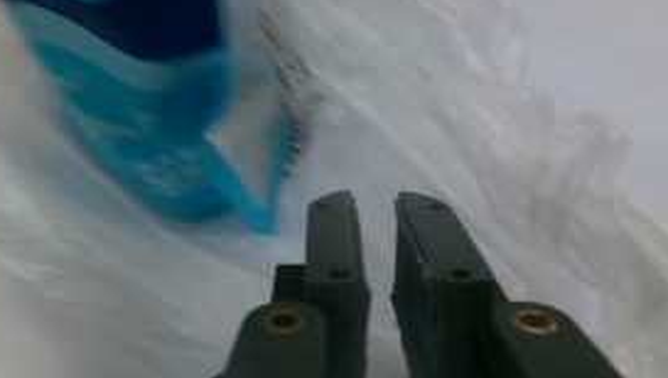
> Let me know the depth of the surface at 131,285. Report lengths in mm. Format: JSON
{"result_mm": 167}
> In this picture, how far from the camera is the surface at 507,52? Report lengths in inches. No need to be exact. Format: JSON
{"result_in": 8}
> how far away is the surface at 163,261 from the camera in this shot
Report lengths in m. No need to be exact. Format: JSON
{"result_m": 0.17}
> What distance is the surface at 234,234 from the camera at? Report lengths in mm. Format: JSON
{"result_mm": 171}
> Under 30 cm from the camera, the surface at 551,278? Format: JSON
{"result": true}
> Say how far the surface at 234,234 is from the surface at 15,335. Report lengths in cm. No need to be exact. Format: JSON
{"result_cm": 7}
